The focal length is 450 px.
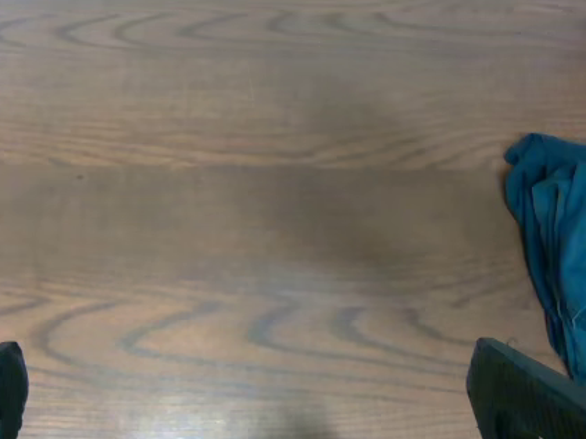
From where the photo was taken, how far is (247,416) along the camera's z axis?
452 millimetres

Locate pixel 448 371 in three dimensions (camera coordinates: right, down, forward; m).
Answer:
(0.158, 0.157, 0.486)

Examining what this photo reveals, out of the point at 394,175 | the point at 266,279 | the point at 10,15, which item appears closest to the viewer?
the point at 266,279

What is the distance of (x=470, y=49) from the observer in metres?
0.689

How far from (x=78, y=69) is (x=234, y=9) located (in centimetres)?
26.2

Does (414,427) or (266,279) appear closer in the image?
(414,427)

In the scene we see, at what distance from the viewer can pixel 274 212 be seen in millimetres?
552

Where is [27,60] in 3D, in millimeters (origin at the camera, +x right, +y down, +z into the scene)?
(-404, -243, 636)

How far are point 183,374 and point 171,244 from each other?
15.0 cm

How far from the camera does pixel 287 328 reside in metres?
0.493

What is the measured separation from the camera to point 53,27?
0.667 m

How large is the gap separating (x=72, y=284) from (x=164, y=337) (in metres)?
0.127

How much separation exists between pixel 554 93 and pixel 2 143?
0.766 metres

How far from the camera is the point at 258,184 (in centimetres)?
56.7

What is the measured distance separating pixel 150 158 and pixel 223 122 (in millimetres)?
111

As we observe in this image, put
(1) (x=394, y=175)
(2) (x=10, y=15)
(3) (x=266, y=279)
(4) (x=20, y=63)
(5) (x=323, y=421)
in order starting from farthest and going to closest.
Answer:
(2) (x=10, y=15) > (4) (x=20, y=63) > (1) (x=394, y=175) > (3) (x=266, y=279) > (5) (x=323, y=421)

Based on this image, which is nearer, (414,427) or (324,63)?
(414,427)

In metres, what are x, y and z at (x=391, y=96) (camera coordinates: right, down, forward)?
(0.135, -0.172, 0.642)

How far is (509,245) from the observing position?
55.2 centimetres

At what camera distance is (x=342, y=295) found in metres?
0.513

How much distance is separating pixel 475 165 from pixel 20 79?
0.649 metres

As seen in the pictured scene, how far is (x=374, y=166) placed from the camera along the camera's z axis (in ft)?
1.934
